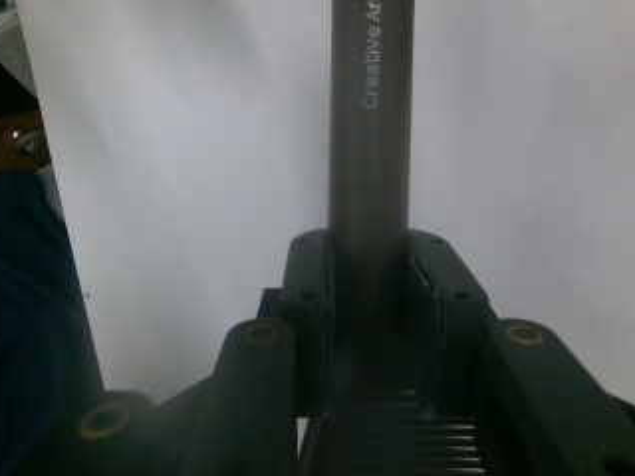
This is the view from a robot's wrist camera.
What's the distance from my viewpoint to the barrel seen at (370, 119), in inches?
Its depth is about 3.0 in.
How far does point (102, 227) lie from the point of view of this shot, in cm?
Around 19.3 cm.
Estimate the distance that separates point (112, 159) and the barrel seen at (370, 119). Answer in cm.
It comes to 16.0 cm.
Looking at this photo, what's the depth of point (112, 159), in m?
Point (112, 159) sits about 0.198 m away.
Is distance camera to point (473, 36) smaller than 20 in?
yes
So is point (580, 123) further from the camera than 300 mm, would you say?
no
